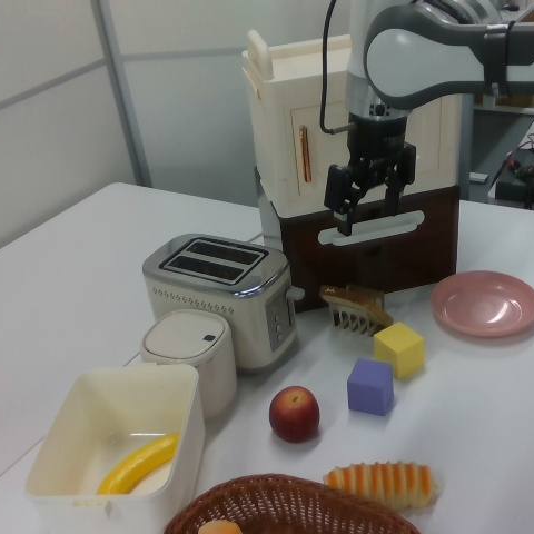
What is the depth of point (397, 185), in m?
0.949
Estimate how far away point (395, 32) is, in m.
0.672
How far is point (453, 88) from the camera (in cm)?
66.9
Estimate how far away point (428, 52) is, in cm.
66.1
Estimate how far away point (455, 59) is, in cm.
65.2
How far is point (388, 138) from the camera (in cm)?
85.5
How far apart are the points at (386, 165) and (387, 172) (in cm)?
1.1
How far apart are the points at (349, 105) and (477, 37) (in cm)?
23.7
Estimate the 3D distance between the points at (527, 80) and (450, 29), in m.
0.091
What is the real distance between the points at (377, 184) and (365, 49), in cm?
24.2
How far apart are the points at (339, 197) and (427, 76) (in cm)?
24.3
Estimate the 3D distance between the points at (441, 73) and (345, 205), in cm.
27.2
